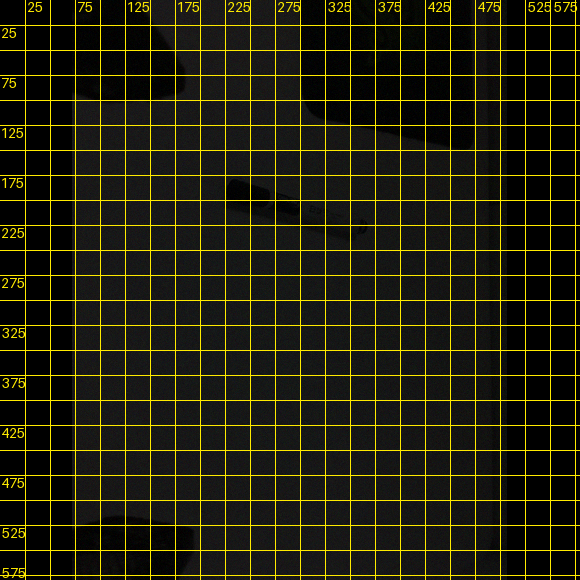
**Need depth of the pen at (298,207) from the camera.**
44.3 cm

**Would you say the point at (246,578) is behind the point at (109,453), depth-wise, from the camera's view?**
yes

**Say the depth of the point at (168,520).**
38.4 cm

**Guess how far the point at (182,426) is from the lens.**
39.1 cm

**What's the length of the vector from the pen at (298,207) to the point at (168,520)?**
25.2 cm

